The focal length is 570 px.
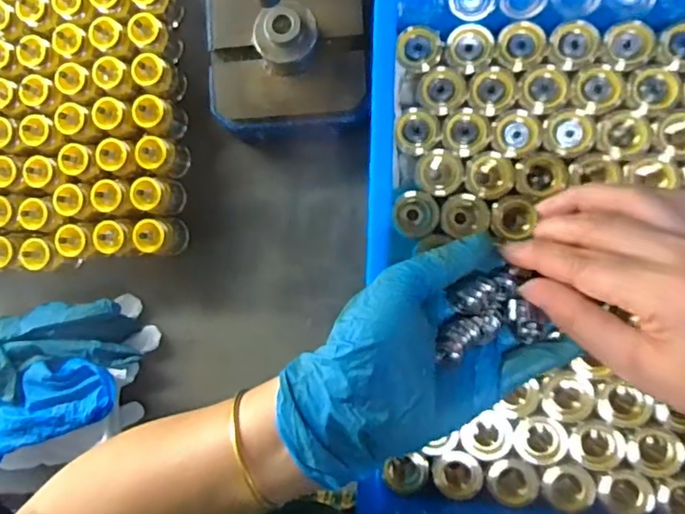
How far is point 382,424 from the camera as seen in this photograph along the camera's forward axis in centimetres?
28.2

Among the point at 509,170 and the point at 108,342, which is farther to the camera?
the point at 108,342

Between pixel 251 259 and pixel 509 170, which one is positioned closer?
pixel 509 170

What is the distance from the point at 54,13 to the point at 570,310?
431 mm

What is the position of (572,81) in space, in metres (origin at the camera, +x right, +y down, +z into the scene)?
(0.146, -0.115, 0.381)

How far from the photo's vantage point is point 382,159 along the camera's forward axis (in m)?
0.359

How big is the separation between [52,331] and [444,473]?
0.309 m

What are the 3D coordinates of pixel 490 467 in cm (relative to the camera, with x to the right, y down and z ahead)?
(9.2, 13.4, 39.7)

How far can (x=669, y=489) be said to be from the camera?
389 mm

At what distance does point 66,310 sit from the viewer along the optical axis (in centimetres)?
43.6

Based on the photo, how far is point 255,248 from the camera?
18.53 inches

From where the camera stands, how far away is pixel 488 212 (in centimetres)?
38.9

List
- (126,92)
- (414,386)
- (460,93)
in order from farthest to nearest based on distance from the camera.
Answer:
1. (126,92)
2. (460,93)
3. (414,386)

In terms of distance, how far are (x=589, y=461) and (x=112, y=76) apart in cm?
42.7

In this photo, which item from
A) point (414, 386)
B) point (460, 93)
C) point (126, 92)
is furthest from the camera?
point (126, 92)

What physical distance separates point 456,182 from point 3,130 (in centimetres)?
35.4

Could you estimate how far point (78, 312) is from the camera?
1.417ft

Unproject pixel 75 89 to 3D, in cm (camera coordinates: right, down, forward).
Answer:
(-21.3, -13.3, 41.7)

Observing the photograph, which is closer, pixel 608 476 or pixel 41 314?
pixel 608 476

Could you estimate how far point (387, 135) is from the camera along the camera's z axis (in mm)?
357

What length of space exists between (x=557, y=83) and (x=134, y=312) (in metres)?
0.355

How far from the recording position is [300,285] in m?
0.467

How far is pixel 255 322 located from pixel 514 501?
22.0 cm
